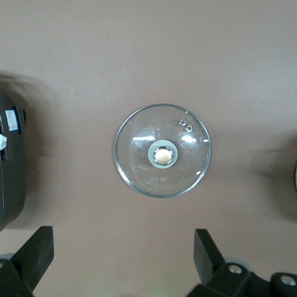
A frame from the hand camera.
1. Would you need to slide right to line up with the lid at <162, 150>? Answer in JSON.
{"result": true}
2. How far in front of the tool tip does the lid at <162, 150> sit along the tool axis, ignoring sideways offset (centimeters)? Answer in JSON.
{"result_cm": 39.5}
